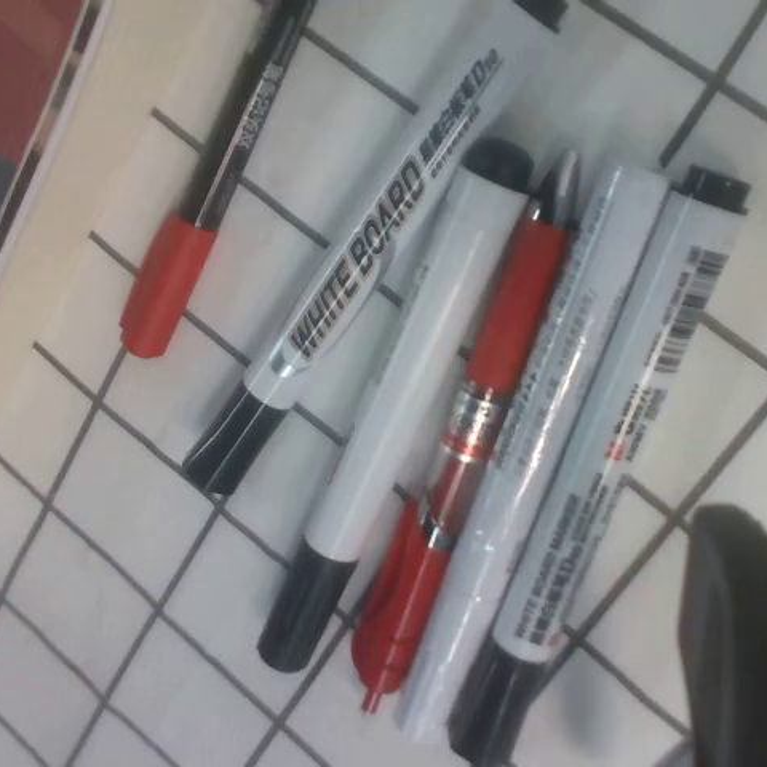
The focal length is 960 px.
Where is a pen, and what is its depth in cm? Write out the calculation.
Pixel: (384, 643)
Edge pixels: (367, 688), (575, 153)
Apparent size = sqrt((575 - 367)^2 + (688 - 153)^2) = 574 px
True size: about 13.9 cm
Depth = focal length * true size / apparent size = 960 * 13.9 / 574 = 23.2 cm
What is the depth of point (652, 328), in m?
0.197
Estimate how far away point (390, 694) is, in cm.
25.1
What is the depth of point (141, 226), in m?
0.262
